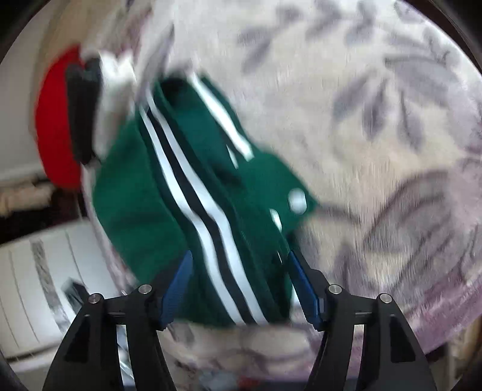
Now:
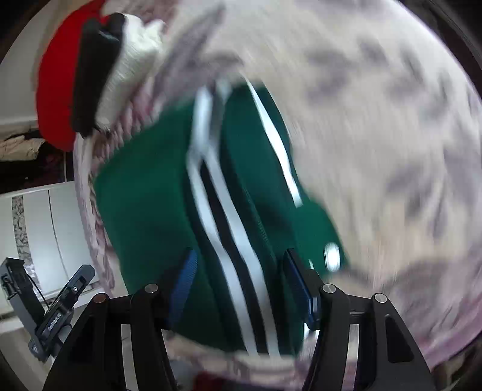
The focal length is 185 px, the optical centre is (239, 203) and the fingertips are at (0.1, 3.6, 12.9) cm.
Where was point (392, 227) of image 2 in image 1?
[357, 149]
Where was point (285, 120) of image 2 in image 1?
[229, 95]
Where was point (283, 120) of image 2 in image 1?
[227, 95]
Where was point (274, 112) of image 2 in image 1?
[217, 91]
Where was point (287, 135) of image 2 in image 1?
[231, 105]
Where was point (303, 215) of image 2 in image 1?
[256, 166]
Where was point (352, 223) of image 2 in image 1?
[311, 158]
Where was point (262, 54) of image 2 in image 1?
[206, 52]
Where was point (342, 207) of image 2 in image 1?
[296, 146]
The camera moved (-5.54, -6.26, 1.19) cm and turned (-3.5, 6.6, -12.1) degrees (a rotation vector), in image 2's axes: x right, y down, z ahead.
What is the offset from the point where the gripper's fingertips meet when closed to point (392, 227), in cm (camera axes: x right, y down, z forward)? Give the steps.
Match in image 1: (357, 149)
Lens distortion: too large to triangulate
Estimated depth ≈ 14.1 cm
Right of the camera ≈ 16.0 cm
Down from the camera ≈ 2.5 cm
Offset = (right, down, depth) − fingertips = (16.0, 2.5, 14.1) − (0.1, 3.6, 12.9) = (15.9, -1.1, 1.2) cm
Between the fingers? no
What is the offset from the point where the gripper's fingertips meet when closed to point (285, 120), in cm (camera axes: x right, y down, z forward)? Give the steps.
Match in image 1: (229, 95)
Lens distortion: noticeable, but triangulation still works here
Without the rotation = (229, 95) rotated by (3.5, -6.6, 12.1) degrees = (232, 77)
Disparity in x = 232 − 285 = -53 px
Pixels from centre = 232 − 239 = -7 px
Depth = (focal length × move right − pixels from centre × move ahead) ÷ disparity = (185 × (-5.54) − (-7) × 1.19) ÷ (-53) = (-1024.9 − (-8.33)) ÷ (-53) = -1016.57 ÷ (-53) = 19.2 cm
Right of the camera ≈ 5.3 cm
Down from the camera ≈ -9.4 cm
Offset = (right, down, depth) − fingertips = (5.3, -9.4, 19.2) − (0.1, 3.6, 12.9) = (5.2, -13.0, 6.3) cm
Between the fingers? no
